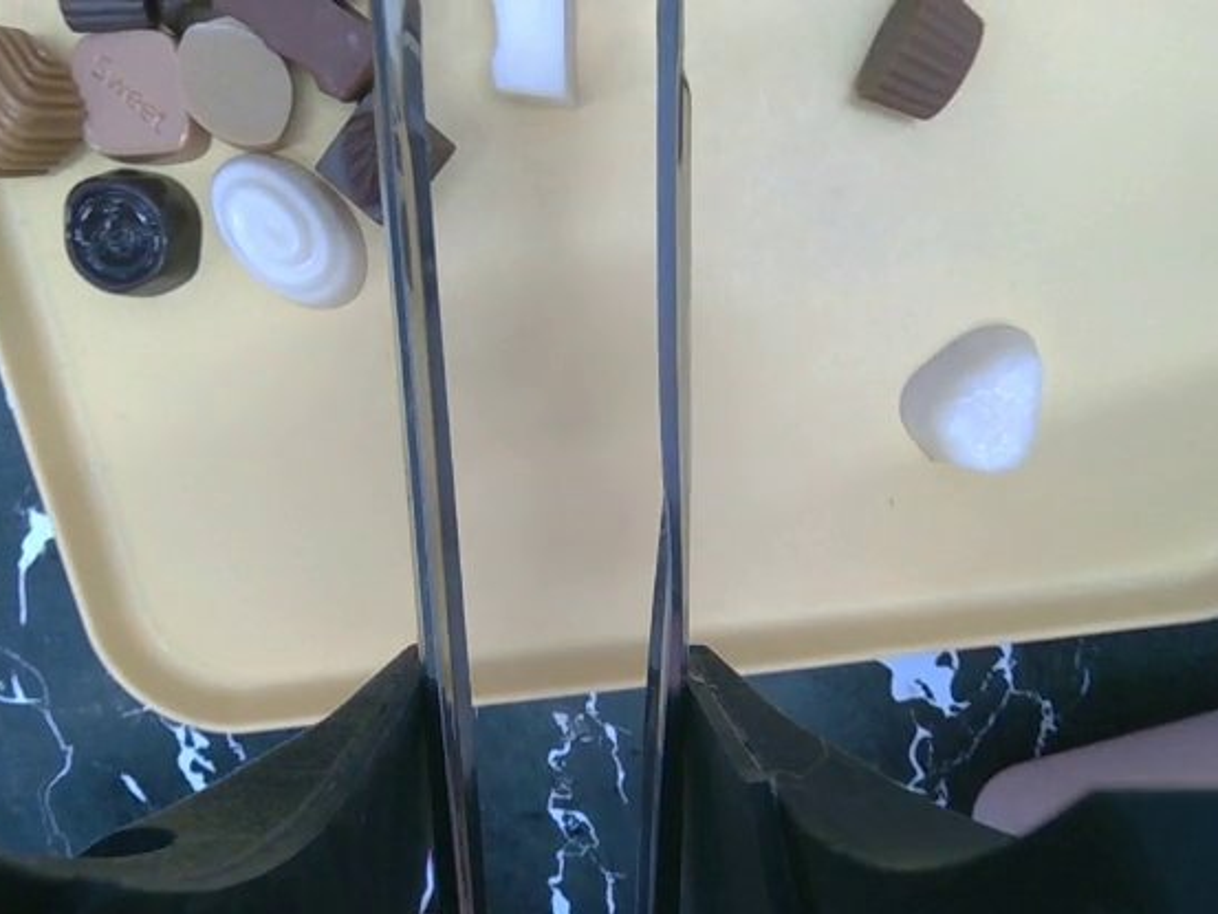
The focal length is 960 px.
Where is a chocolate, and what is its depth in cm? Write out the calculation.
Position in the image: (135, 221)
Edge pixels: (133, 170), (133, 294)
Size in the image = 294 - 170 = 124 px
True size ≈ 2.6 cm
Depth = focal length × true size / size in the image = 960 × 2.6 / 124 = 20.1 cm
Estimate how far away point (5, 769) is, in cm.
27.4
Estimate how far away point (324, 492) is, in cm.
23.9
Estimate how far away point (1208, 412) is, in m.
0.22
